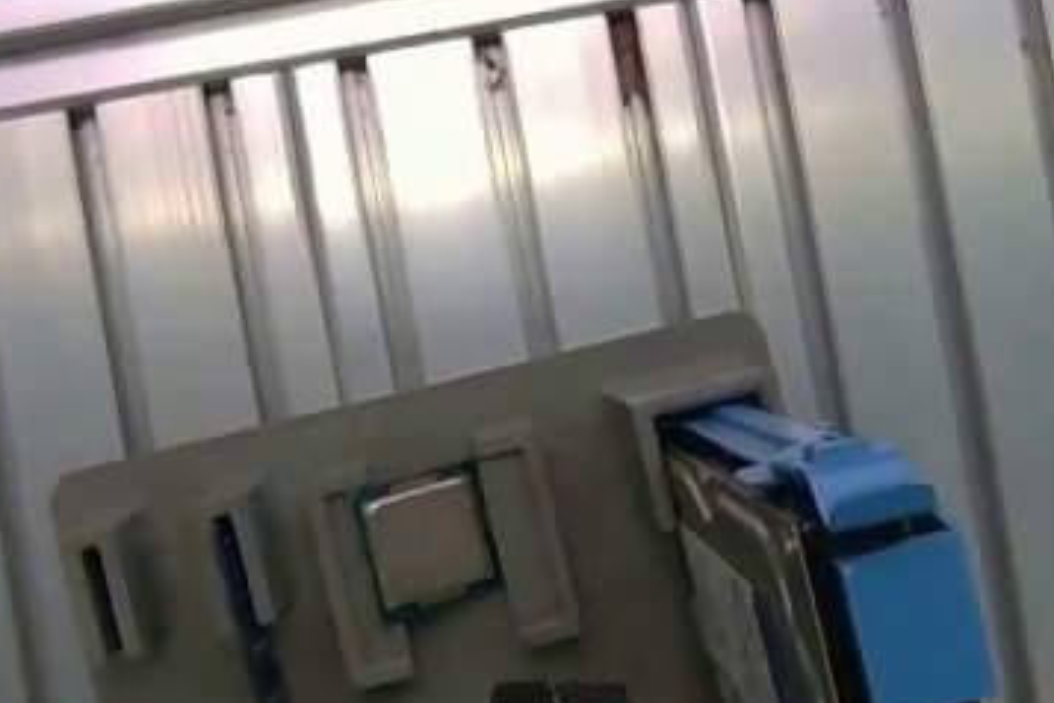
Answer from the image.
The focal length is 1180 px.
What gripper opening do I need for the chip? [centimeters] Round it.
3cm
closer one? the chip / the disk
the disk
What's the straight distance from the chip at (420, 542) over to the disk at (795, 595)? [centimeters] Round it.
14cm
